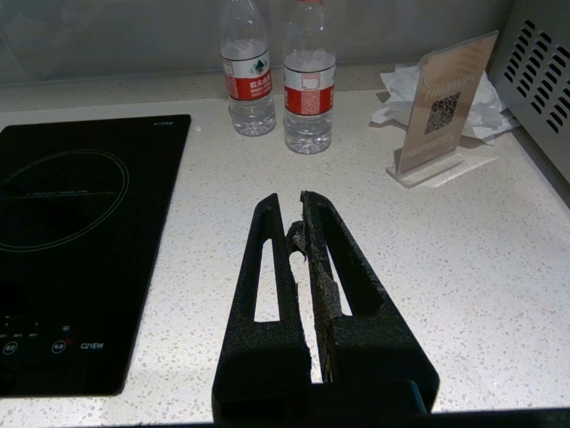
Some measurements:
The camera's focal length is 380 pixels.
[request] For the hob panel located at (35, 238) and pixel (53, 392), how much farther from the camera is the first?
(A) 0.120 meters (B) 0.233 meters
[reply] (A)
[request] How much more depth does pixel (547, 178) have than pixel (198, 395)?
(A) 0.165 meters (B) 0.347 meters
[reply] (A)
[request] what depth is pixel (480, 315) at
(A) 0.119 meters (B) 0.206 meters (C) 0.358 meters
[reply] (C)
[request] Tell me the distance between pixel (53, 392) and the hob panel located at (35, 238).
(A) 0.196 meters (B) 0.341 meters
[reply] (A)
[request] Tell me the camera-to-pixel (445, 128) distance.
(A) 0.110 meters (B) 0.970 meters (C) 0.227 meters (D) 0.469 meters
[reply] (D)
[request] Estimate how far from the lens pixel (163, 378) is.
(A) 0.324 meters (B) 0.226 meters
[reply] (A)
